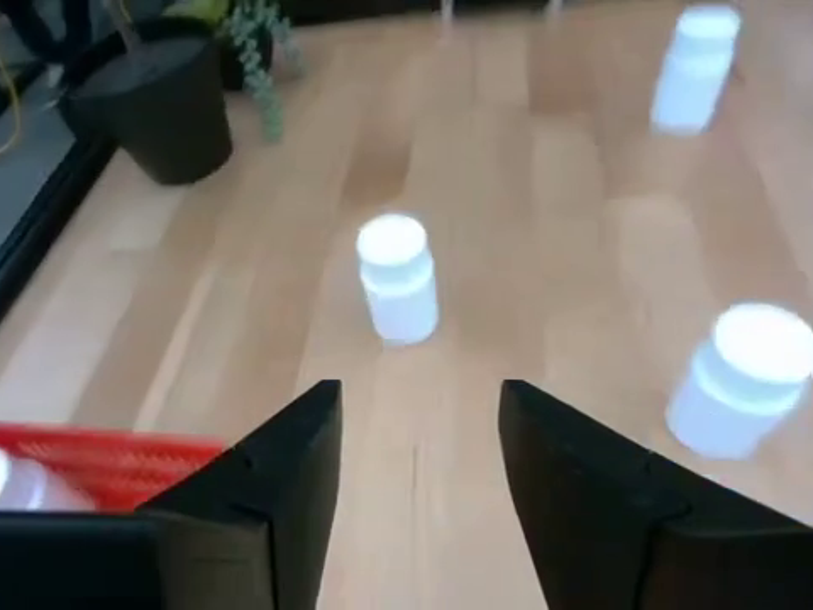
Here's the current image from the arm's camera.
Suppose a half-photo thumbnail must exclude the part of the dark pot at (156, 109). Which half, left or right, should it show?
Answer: right
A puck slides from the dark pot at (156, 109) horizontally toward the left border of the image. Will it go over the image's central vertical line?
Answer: no
